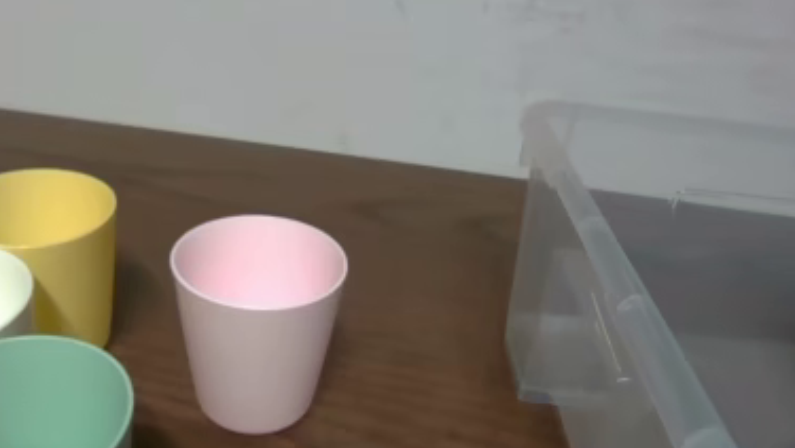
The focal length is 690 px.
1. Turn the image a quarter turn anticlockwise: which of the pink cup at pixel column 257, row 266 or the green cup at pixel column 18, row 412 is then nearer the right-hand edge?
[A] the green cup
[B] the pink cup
A
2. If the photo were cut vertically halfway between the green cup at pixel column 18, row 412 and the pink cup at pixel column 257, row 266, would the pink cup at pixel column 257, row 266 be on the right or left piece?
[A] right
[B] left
A
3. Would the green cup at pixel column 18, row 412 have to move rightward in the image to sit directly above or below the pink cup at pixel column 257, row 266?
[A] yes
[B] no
A
